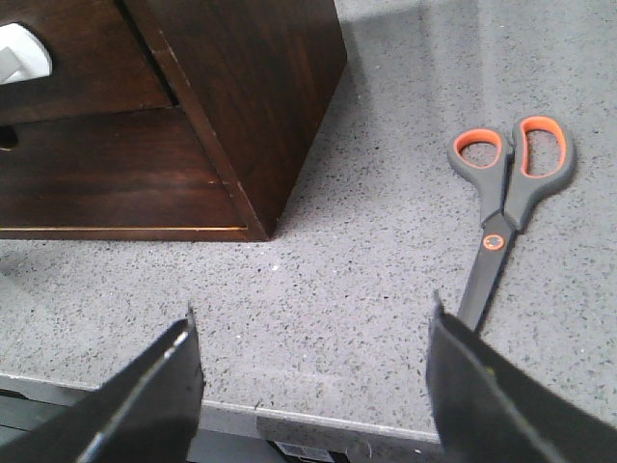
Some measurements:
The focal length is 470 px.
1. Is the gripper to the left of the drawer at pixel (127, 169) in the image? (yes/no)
no
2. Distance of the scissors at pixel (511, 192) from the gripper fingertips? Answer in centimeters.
around 21.4cm
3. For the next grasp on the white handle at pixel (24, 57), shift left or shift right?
left
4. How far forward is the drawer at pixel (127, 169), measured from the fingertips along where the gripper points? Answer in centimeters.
around 20.7cm
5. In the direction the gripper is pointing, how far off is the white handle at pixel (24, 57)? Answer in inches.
around 6.6in
